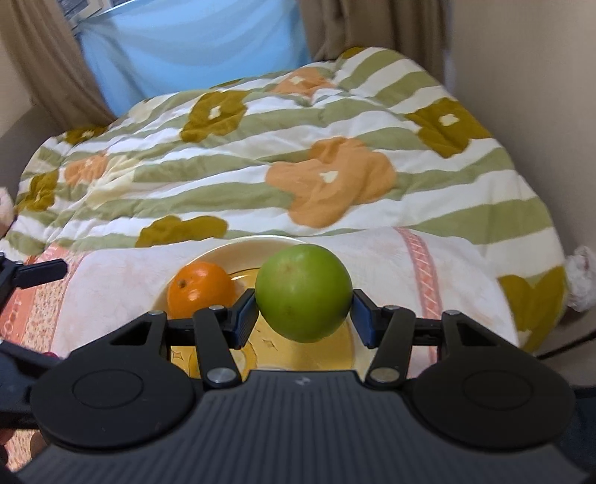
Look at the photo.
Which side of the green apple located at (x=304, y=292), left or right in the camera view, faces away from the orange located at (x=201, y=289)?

right

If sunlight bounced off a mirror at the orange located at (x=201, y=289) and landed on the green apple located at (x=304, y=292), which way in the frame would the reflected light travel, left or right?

right

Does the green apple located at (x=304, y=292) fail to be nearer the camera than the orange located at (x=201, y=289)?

no

